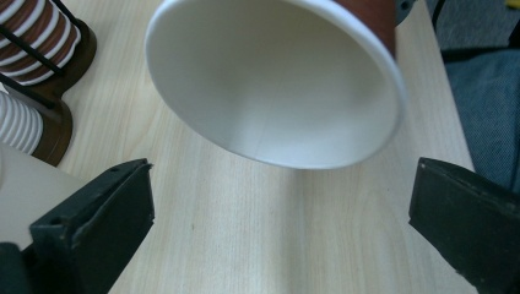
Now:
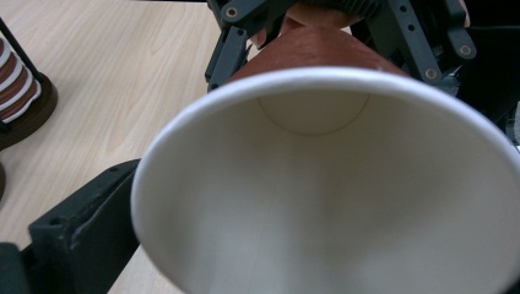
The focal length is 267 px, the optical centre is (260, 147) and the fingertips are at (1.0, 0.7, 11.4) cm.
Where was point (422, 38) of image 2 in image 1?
out of view
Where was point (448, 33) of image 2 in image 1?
out of view
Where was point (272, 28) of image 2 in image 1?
out of view
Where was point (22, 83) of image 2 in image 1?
[63, 28]
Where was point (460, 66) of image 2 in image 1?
out of view
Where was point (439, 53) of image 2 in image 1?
out of view
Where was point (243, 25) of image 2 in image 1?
out of view
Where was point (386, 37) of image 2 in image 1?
out of view
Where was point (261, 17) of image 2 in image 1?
out of view
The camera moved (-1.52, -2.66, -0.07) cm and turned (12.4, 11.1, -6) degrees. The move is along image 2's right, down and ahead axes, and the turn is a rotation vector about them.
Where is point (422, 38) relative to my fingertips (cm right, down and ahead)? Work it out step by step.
Match in image 1: out of view, so can't triangulate
Estimated depth ≈ 11.9 cm
Right of the camera = (x − centre x) × depth / focal length = (422 − 260) × 11.9 / 267 = 7.2 cm
Down from the camera = (y − centre y) × depth / focal length = (38 − 147) × 11.9 / 267 = -4.9 cm
Offset = (right, down, depth) − fingertips = (7.2, -4.9, 11.9) − (1.0, 0.7, 11.4) = (6.2, -5.6, 0.5) cm
Between the fingers? no
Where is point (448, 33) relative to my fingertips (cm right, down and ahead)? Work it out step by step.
Match in image 1: out of view, so can't triangulate
Estimated depth ≈ 12.1 cm
Right of the camera = (x − centre x) × depth / focal length = (448 − 260) × 12.1 / 267 = 8.5 cm
Down from the camera = (y − centre y) × depth / focal length = (33 − 147) × 12.1 / 267 = -5.2 cm
Offset = (right, down, depth) − fingertips = (8.5, -5.2, 12.1) − (1.0, 0.7, 11.4) = (7.5, -5.9, 0.7) cm
Between the fingers? no
